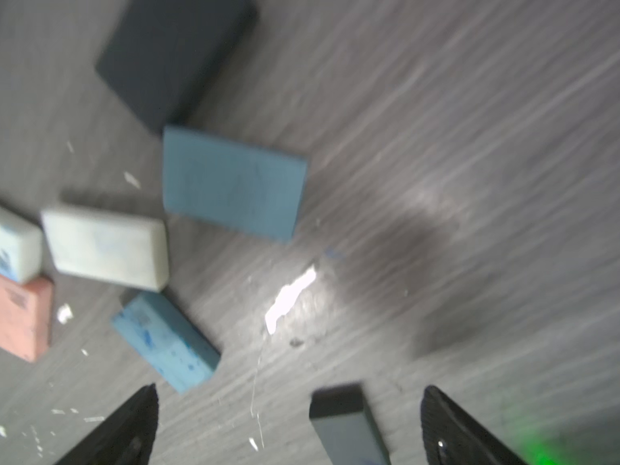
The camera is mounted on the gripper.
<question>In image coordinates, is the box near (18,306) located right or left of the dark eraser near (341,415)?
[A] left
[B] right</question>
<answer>[A] left</answer>
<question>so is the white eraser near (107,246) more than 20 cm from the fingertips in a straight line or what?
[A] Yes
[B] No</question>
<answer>[B] No</answer>
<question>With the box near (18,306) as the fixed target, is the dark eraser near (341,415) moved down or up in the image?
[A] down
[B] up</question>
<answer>[B] up</answer>
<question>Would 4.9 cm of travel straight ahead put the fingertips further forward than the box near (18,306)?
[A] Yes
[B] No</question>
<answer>[A] Yes</answer>
